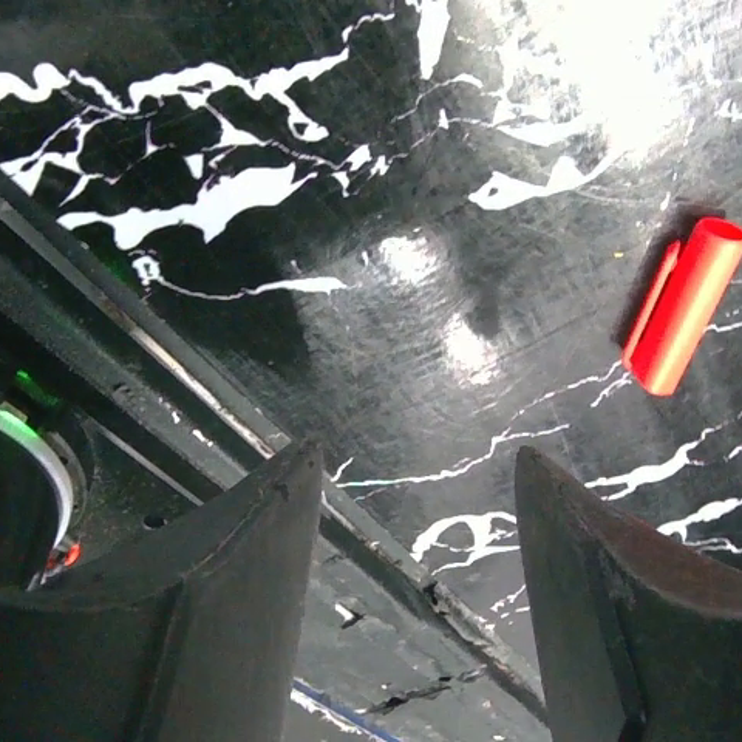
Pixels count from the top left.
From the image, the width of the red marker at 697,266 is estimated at 0.6 inches.
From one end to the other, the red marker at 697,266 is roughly 1.6 inches.
